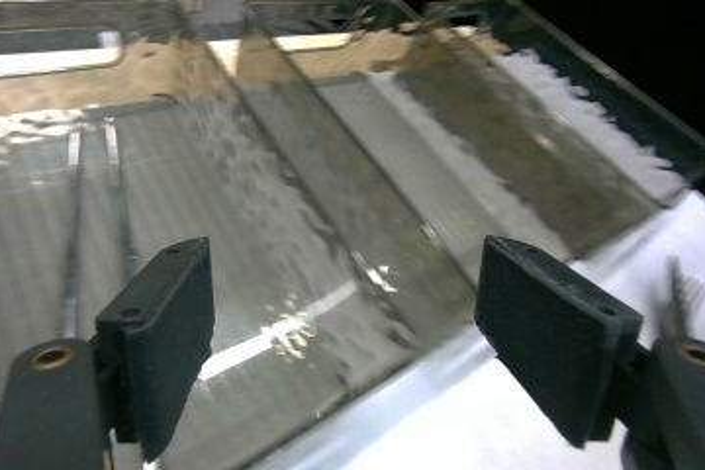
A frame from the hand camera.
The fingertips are 13.7 centimetres off the table.
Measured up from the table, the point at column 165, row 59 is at 3.7 centimetres.
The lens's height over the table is 22.6 centimetres.
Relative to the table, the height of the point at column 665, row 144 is 5.9 centimetres.
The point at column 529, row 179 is 4.9 centimetres above the table.
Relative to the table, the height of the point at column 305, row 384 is 0.0 centimetres.
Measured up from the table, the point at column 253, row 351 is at 0.0 centimetres.
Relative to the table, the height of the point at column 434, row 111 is 2.9 centimetres.
